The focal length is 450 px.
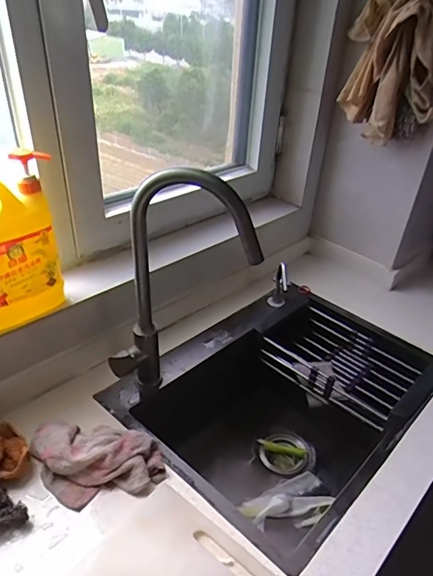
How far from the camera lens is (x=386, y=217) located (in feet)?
3.529

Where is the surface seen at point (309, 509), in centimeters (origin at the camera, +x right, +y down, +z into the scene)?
(18.5, 44.3, 84.8)

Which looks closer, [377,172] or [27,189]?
[27,189]

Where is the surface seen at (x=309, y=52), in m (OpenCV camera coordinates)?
(0.203, -0.508, 0.995)

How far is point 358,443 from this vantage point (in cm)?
111.4

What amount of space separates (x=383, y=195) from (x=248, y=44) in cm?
44.9

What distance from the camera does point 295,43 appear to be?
100.8cm

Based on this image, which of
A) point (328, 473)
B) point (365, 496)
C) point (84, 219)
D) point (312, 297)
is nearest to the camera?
point (365, 496)

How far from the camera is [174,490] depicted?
0.638 m

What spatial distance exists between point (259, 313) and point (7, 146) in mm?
583

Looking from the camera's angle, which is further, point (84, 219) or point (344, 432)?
point (344, 432)

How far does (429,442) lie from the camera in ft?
2.550

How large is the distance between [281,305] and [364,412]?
321 mm

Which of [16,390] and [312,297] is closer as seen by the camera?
[16,390]

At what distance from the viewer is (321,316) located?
1.072 metres

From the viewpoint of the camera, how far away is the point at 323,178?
3.725 feet

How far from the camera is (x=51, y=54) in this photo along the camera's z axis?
27.61 inches

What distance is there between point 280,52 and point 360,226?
17.61 inches

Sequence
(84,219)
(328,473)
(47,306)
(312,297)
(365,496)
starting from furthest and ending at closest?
1. (312,297)
2. (328,473)
3. (84,219)
4. (47,306)
5. (365,496)

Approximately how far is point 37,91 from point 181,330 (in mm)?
502

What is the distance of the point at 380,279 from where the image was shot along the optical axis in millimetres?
1117

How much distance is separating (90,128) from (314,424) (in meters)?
0.872

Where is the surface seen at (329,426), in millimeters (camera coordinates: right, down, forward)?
(300, 366, 1138)
